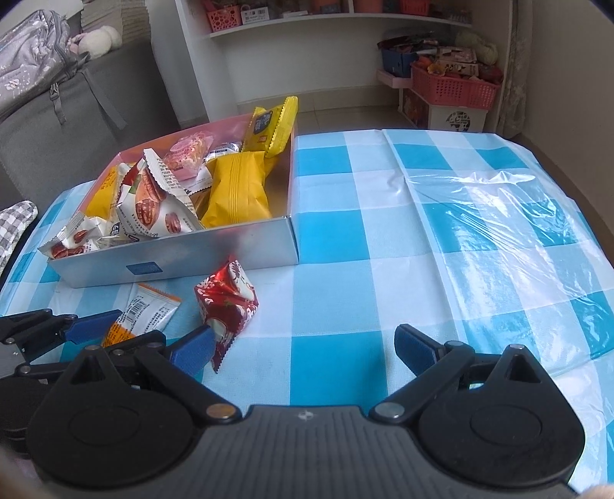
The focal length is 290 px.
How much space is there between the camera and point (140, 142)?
746 millimetres

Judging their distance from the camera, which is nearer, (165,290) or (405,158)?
(165,290)

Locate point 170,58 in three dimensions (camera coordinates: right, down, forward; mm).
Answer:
(-534, -807, 832)

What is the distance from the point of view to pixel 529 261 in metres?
0.18

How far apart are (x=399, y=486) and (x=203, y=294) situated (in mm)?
152

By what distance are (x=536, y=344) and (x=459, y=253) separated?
9.3cm

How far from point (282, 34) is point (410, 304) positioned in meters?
1.16

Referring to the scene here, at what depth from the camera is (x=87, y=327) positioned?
16.1cm

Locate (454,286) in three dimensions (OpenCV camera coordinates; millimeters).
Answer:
(105, 17, 180)

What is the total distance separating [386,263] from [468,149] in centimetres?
22.2

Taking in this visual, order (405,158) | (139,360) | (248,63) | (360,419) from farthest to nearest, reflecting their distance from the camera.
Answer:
(248,63) > (405,158) > (139,360) > (360,419)

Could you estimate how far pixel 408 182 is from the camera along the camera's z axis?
255 millimetres

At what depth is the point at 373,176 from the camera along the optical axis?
26.7 cm

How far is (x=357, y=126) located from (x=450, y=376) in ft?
3.62

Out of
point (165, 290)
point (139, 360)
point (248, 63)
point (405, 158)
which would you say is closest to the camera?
point (139, 360)

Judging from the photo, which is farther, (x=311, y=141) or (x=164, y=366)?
(x=311, y=141)

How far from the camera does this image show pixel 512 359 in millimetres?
70

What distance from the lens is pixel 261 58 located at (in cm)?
93.6

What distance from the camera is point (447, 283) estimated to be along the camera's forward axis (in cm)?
18.3

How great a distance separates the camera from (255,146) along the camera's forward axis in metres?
0.26

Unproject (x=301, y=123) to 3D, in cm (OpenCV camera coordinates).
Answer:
(-1.3, -56.4, 107.0)

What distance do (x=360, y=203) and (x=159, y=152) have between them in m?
0.27

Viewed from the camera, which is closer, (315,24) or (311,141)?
(311,141)
